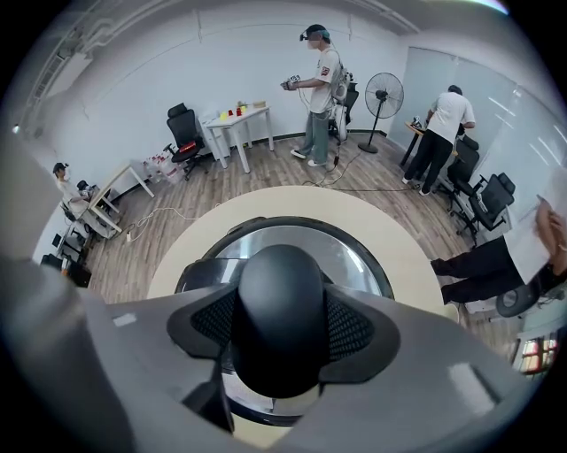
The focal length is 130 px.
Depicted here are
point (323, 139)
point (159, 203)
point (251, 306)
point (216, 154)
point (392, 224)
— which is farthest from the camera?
point (216, 154)

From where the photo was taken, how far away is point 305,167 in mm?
1895

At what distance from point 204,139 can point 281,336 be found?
2.972 m

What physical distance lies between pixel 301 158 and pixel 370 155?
1338mm

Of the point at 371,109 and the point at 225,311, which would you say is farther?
the point at 371,109

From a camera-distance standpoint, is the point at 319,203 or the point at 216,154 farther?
the point at 216,154

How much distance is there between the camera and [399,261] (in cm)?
34.3

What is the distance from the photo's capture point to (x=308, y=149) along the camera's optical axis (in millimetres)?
1894

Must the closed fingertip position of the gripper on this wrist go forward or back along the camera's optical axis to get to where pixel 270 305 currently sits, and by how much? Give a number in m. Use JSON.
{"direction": "back", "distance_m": 0.037}

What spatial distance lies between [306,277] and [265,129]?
295.1 cm

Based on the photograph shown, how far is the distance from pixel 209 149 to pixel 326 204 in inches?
109.99

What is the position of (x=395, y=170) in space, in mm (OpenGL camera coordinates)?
(1943, 879, -1804)

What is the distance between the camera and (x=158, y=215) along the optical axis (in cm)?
164.7

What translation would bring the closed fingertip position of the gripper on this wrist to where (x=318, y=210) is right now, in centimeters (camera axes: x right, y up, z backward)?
(14.5, 9.6, -38.9)

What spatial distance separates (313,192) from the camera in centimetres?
55.6

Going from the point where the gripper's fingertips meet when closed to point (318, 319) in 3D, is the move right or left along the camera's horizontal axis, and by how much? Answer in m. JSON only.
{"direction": "right", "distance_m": 0.029}

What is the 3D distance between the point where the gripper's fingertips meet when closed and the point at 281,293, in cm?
3.9

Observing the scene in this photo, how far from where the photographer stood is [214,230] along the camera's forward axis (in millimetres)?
477

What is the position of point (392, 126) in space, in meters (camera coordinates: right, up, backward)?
(2.821, 2.414, -2.386)

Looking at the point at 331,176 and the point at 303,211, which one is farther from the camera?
the point at 331,176

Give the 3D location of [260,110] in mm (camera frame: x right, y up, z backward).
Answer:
(-301, 1580, -1560)

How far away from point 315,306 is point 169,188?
296.5 cm

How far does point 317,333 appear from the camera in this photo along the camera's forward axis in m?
0.069

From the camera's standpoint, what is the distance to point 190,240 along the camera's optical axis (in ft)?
1.492

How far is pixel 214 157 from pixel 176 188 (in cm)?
90.6

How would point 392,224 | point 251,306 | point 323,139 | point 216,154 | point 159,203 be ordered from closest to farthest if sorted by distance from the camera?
point 251,306, point 392,224, point 323,139, point 159,203, point 216,154

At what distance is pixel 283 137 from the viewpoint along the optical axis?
252.1cm
